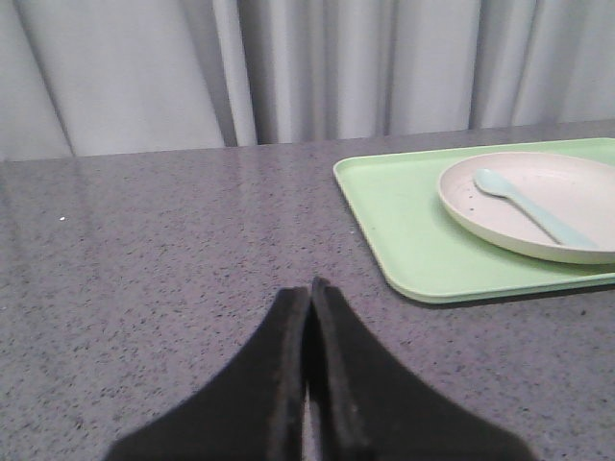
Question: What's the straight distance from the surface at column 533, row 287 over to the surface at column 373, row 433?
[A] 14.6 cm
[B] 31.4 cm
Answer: B

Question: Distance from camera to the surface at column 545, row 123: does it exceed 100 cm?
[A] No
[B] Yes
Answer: A

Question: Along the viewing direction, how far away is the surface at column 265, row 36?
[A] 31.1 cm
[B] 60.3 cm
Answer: B

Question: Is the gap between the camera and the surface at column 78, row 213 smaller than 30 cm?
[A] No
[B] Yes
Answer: A

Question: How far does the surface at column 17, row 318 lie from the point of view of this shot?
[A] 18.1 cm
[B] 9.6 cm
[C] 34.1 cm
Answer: C

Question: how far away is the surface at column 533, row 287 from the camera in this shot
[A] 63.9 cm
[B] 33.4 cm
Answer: B

